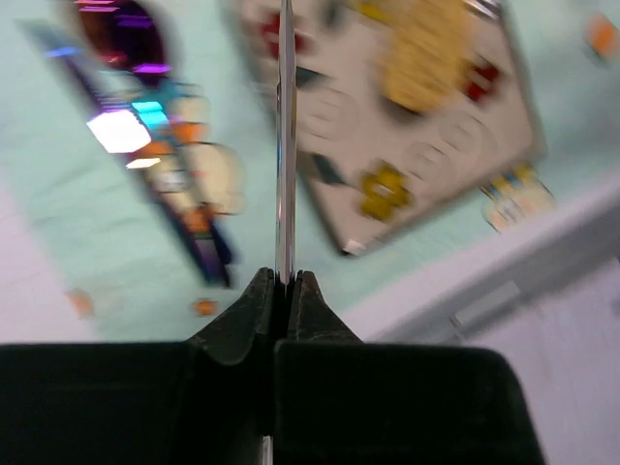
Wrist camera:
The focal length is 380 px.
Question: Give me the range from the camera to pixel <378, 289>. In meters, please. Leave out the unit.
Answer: 0.333

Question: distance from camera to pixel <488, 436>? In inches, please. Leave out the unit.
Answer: 1.2

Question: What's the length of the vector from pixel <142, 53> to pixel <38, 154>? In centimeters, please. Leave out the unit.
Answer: 10.0

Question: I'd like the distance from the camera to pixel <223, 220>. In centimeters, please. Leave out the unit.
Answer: 29.4

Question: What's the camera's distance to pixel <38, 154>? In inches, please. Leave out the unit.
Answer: 10.2

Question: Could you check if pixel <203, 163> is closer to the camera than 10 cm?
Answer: nope

